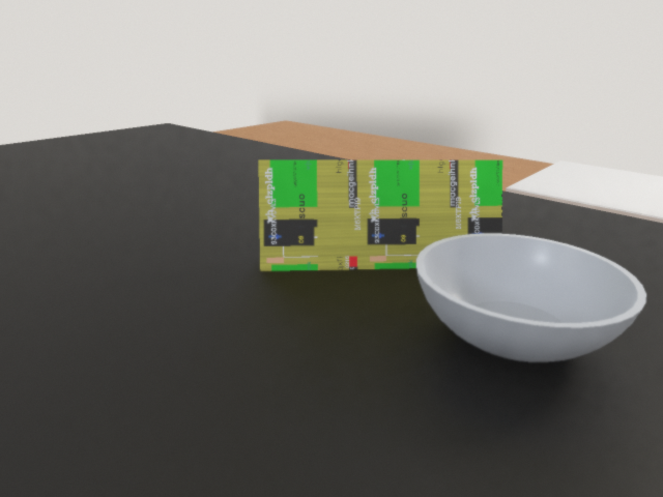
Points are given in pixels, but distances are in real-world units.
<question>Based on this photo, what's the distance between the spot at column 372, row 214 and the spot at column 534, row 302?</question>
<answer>approx. 0.10 metres</answer>
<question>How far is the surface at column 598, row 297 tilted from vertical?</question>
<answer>approx. 34 degrees</answer>
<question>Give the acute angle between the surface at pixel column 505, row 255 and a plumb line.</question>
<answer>approx. 25 degrees</answer>
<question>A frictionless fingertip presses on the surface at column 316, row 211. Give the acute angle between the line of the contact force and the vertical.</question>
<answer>approx. 71 degrees</answer>
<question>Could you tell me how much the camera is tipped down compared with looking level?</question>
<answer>approx. 23 degrees</answer>
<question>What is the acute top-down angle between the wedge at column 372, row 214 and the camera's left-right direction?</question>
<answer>approx. 5 degrees</answer>
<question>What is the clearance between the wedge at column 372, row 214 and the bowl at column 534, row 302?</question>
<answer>approx. 0.03 metres</answer>
